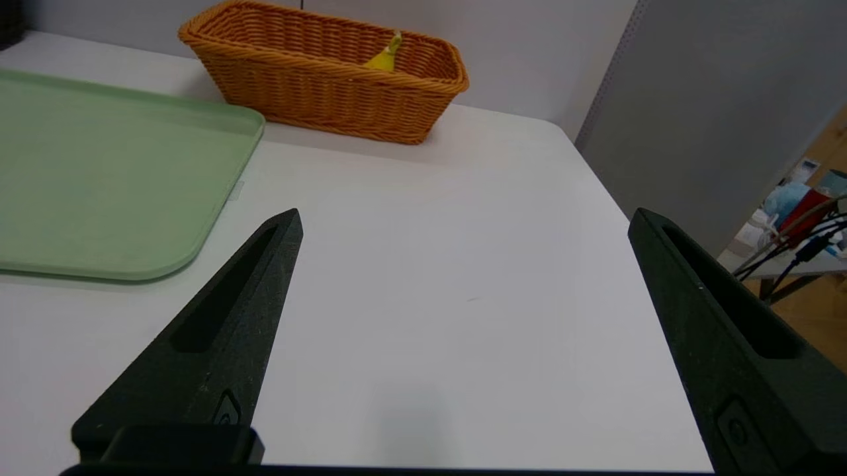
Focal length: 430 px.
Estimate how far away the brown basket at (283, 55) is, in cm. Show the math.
True span ~ 25.6 cm
Edge pixels: (189, 46), (452, 98)
Apparent span = sqrt((452 - 189)**2 + (98 - 46)**2) = 268 px
Distance from the camera = focal length * true span / apparent span = 430 * 25.6 / 268 = 41.1 cm
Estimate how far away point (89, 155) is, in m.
0.354
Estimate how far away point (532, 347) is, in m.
0.294
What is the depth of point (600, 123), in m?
0.695
